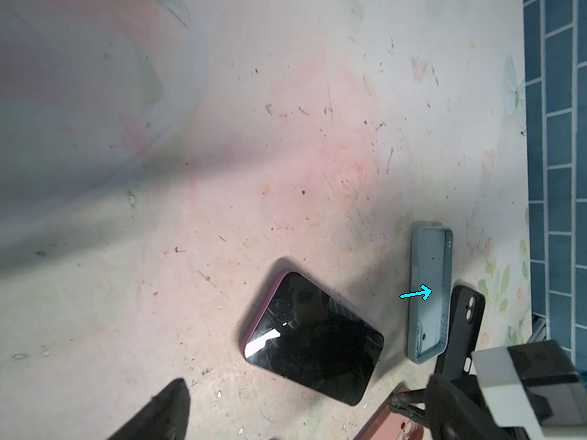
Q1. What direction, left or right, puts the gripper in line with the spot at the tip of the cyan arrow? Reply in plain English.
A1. That's right.

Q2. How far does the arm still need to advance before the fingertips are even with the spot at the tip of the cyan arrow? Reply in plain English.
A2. Approximately 196 mm.

